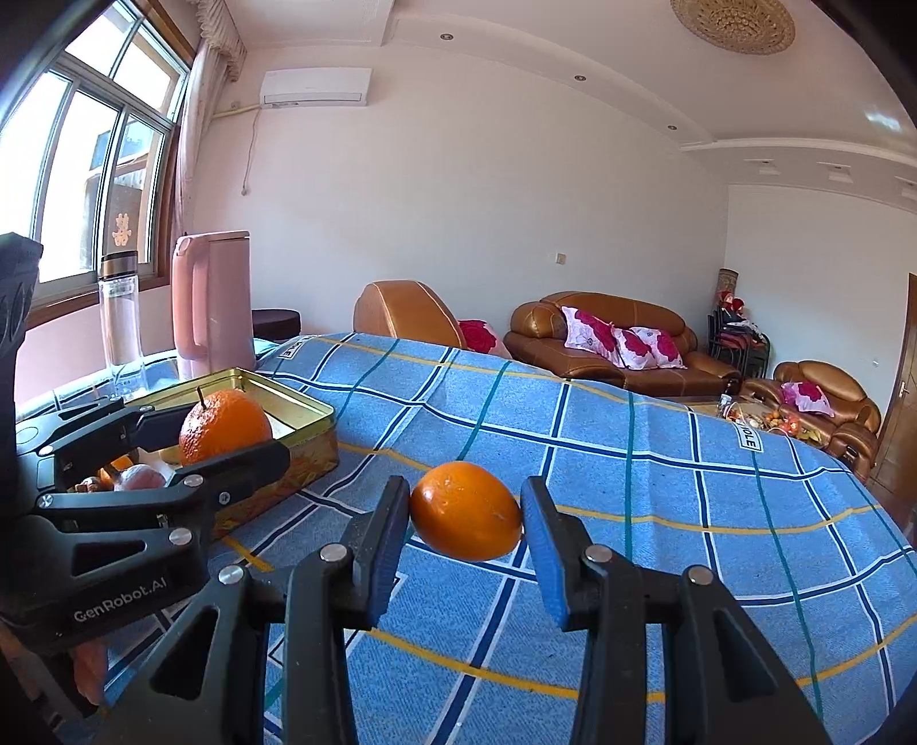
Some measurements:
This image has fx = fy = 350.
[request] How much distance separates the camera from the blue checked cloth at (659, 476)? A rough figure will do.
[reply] Approximately 11in.
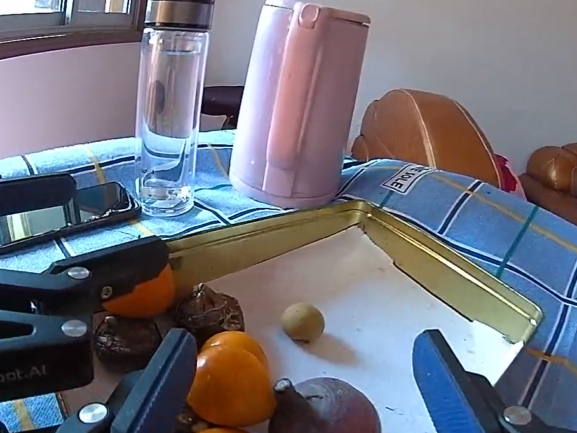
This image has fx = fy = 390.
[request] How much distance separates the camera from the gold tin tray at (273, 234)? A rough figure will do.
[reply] Approximately 12in.
